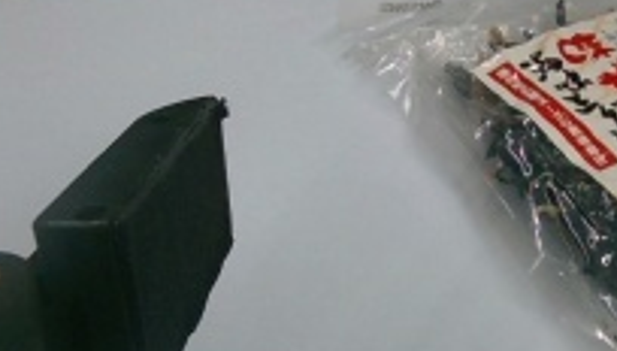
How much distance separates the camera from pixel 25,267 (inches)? Approximately 3.0 inches.
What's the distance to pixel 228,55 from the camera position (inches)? That's 13.7 inches.
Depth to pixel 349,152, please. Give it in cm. Approximately 30.3 centimeters.
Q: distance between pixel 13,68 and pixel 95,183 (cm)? 29.4 centimeters or so.
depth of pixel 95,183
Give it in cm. I'd estimate 8.4 centimeters.
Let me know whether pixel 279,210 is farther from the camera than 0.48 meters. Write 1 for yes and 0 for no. 0
